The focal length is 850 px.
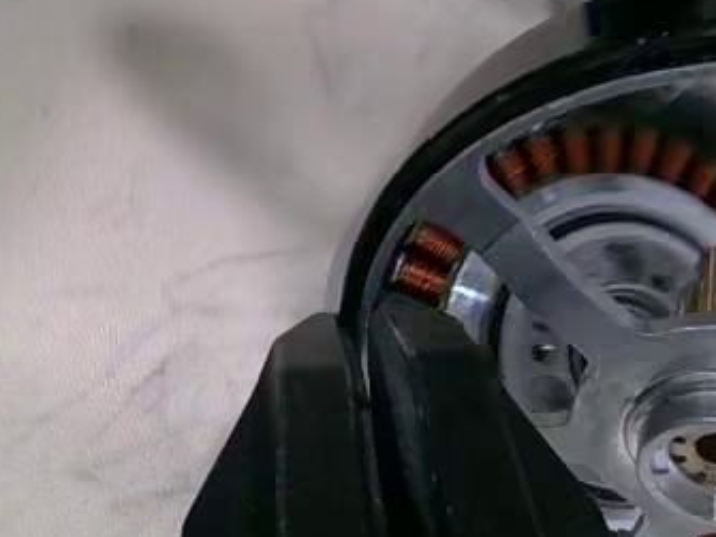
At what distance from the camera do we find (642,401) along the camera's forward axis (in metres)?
0.095

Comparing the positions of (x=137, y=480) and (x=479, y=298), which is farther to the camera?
(x=137, y=480)

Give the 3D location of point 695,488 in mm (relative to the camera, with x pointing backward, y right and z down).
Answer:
(-97, 38, 25)

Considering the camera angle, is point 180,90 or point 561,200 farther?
point 180,90

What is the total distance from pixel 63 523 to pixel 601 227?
0.107m

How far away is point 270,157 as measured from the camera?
163mm

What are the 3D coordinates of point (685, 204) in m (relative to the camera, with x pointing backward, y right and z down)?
(-0.108, 0.040, -0.008)

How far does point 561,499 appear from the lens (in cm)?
6.8

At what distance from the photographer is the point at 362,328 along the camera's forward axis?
9.6 centimetres

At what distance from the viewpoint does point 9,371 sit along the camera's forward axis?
152mm

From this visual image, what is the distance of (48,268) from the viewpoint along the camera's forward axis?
15.5cm

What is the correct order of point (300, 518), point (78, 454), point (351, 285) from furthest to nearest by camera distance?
point (78, 454) > point (351, 285) > point (300, 518)

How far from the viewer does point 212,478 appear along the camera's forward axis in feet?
0.231

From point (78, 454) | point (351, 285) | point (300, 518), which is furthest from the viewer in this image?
point (78, 454)

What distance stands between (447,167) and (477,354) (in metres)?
0.020

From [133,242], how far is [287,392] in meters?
0.091

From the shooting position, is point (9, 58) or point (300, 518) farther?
point (9, 58)

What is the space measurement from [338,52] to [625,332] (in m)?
0.096

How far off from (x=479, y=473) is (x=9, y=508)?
0.113 meters

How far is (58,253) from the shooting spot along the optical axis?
0.511 feet

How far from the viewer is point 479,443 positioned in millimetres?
69

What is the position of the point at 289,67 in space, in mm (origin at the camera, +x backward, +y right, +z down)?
(-166, -14, -40)

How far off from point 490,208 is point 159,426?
88mm
